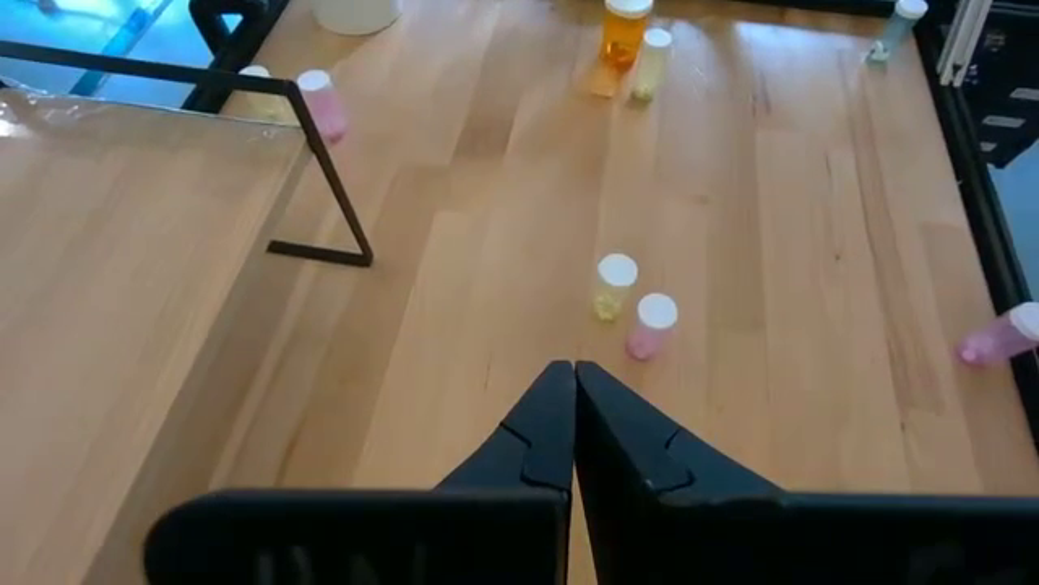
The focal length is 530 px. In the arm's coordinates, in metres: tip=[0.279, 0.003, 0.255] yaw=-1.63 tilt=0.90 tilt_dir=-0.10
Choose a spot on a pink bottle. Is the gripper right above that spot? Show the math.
Pink bottle: at (1008, 338)
Going straight down, the gripper lands at: (525, 545)
Error right in the image: about 0.339 m
Error up in the image: about 0.124 m
Image right, in the arm's axes = (cos(yaw), sin(yaw)) = (cos(-1.63), sin(-1.63)) = (-0.059, -0.998)
Image up, in the arm's axes = (-sin(yaw), cos(yaw)) = (0.998, -0.059)
Move = error right * image right + error up * image up = 0.339 * (-0.059, -0.998) + 0.124 * (0.998, -0.059) = (0.104, -0.346) m
Goal = tip + move = (0.279, 0.003) + (0.104, -0.346) = (0.383, -0.343) m
Length of the move = sqrt(0.104^2 + (-0.346)^2) = 0.361 m
Lined up (within 0.02 m)? 0.361 >= 0.02, so no
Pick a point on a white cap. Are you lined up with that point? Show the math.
White cap: at (658, 309)
Going straight down, the gripper lands at: (525, 545)
Error right in the image: about 0.086 m
Error up in the image: about 0.134 m
Image right, in the arm's axes = (cos(yaw), sin(yaw)) = (cos(-1.63), sin(-1.63)) = (-0.059, -0.998)
Image up, in the arm's axes = (-sin(yaw), cos(yaw)) = (0.998, -0.059)
Move = error right * image right + error up * image up = 0.086 * (-0.059, -0.998) + 0.134 * (0.998, -0.059) = (0.129, -0.094) m
Goal = tip + move = (0.279, 0.003) + (0.129, -0.094) = (0.408, -0.091) m
Length of the move = sqrt(0.129^2 + (-0.094)^2) = 0.160 m
Lined up (within 0.02 m)? 0.160 >= 0.02, so no
